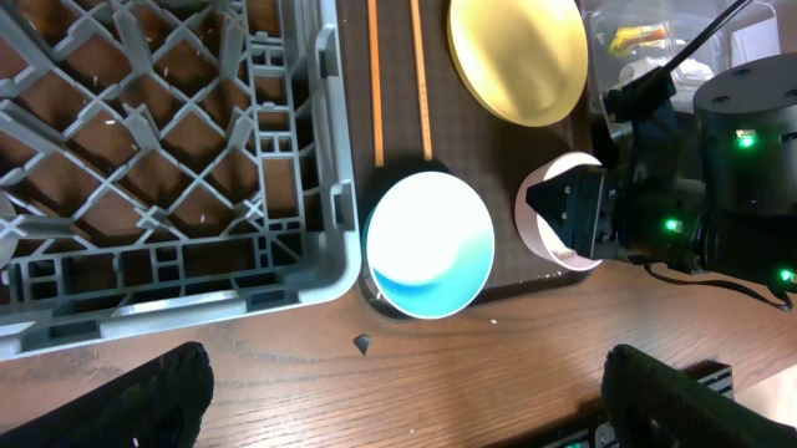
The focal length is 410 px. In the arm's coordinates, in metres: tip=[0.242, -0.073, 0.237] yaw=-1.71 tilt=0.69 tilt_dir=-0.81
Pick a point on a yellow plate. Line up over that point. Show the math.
Yellow plate: pixel (516, 37)
Going straight down, the gripper lands at: (275, 295)
Error right in the image ≈ 0.254 m
Error up in the image ≈ 0.258 m
Image right, in the arm's axes = (cos(yaw), sin(yaw)) = (cos(-1.71), sin(-1.71)) = (-0.139, -0.990)
Image up, in the arm's axes = (-sin(yaw), cos(yaw)) = (0.990, -0.139)
Move = error right · image right + error up · image up = 0.254 · (-0.139, -0.990) + 0.258 · (0.990, -0.139) = (0.220, -0.287) m
Goal = tip + move = (0.242, -0.073) + (0.220, -0.287) = (0.462, -0.360) m
Distance to move = √(0.220² + (-0.287)²) = 0.362 m
Already lined up (within 0.02 m)? 0.362 ≥ 0.02, so no
